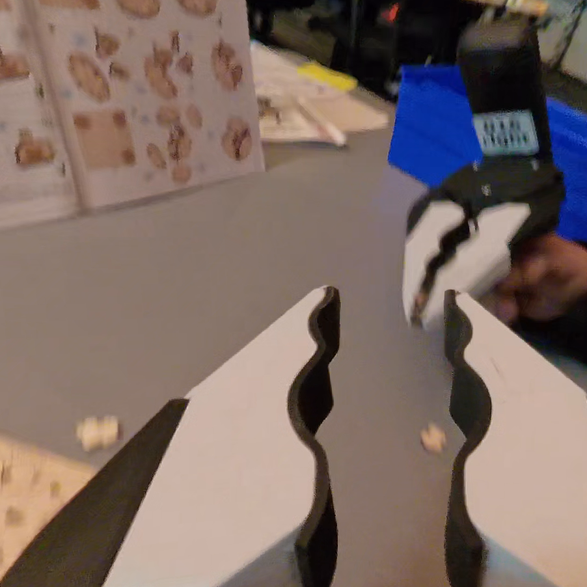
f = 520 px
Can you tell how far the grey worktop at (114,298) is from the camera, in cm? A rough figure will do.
35 centimetres
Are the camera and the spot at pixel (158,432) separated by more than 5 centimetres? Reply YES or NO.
YES
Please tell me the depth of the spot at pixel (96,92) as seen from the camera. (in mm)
407 millimetres
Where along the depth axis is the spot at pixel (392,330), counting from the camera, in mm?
369 millimetres
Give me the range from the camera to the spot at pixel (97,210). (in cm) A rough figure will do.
42 centimetres
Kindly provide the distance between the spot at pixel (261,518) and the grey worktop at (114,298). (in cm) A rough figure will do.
29 centimetres
